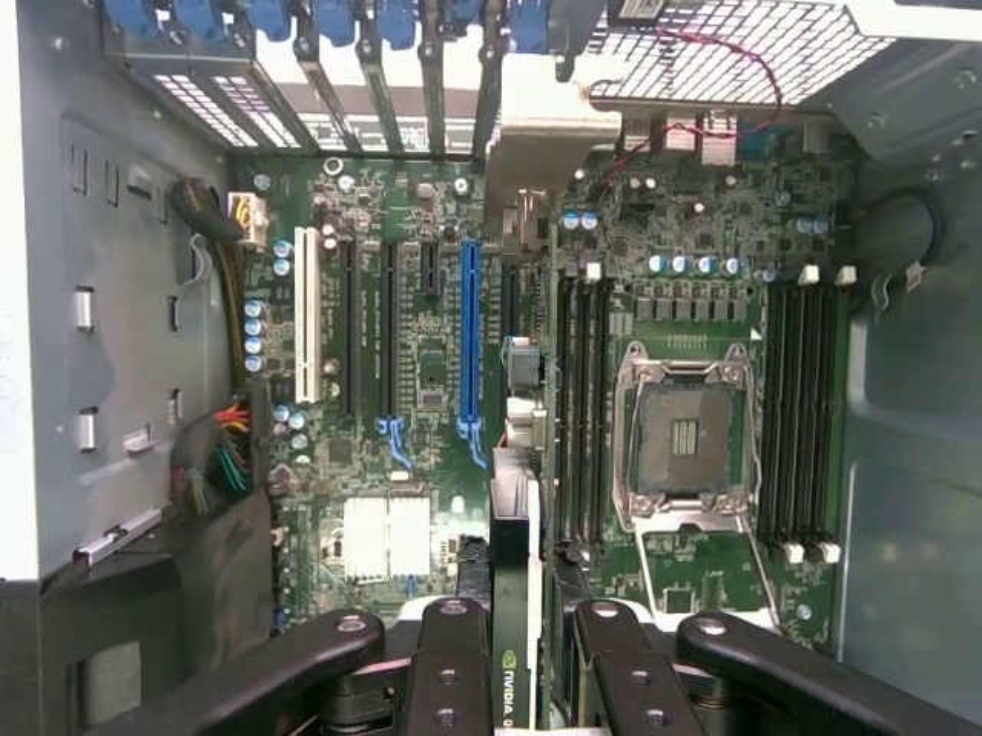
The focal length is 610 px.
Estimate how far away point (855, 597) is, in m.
0.321
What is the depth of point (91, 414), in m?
0.192
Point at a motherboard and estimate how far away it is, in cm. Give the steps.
Position in the image: (686, 333)
Edges: (251, 371), (843, 389)
Apparent size = √((843 − 251)² + (389 − 371)²) = 592 px
Actual size ≈ 31.7 cm
Depth = focal length × actual size / apparent size = 610 × 31.7 / 592 = 32.7 cm
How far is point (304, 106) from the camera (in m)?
0.239
